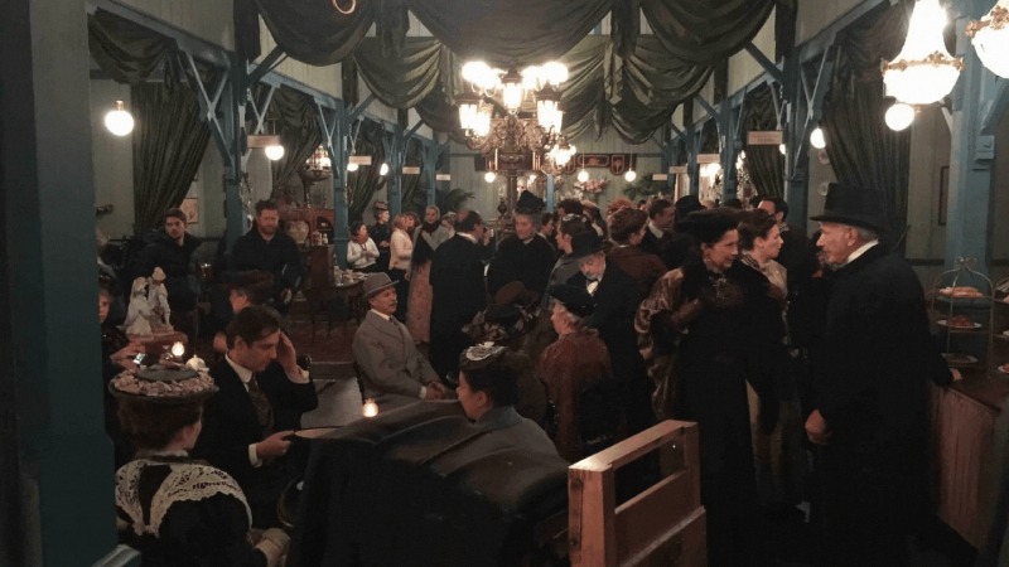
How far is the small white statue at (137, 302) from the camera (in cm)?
549.2
